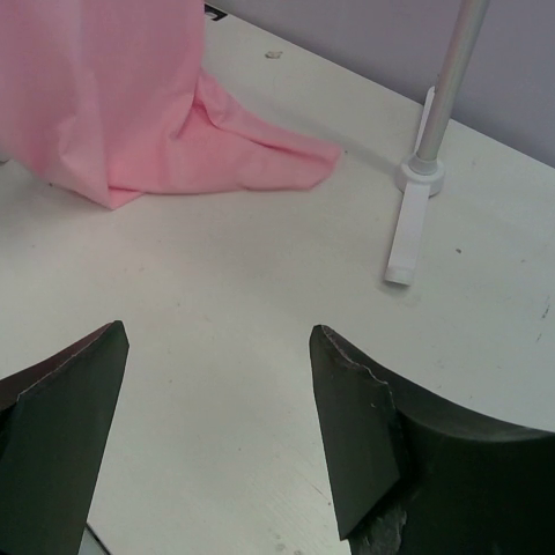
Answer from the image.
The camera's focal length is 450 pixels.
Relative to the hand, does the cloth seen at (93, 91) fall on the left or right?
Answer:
left
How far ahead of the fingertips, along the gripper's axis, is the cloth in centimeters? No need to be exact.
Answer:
39
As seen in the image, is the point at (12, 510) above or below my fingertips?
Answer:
below
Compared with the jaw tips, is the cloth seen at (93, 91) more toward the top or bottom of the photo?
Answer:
top
